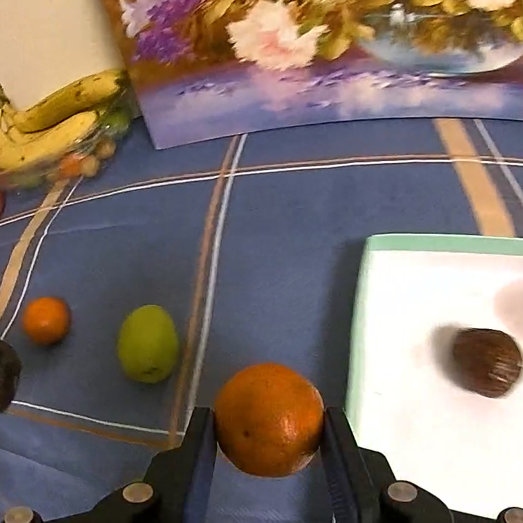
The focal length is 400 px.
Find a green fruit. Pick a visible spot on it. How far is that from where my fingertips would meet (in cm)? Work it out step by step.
Where the fingertips would meet: at (267, 426), depth ≈ 12.9 cm
Green fruit: at (149, 343), depth ≈ 22.8 cm
Ahead = object depth − fingertip depth = 22.8 − 12.9 = 9.9 cm
Right of the fingertips ≈ -6.9 cm
Down from the fingertips ≈ -2.1 cm
Total distance = √(ahead² + right² + down²) = √(9.9² + (-6.9)² + (-2.1)²) = 12.2 cm
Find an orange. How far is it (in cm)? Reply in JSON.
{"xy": [267, 408], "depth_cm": 10.8}
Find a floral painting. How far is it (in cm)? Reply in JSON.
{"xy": [264, 0], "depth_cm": 26.5}
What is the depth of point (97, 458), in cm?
22.8
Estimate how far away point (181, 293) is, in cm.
27.8
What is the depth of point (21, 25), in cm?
31.8
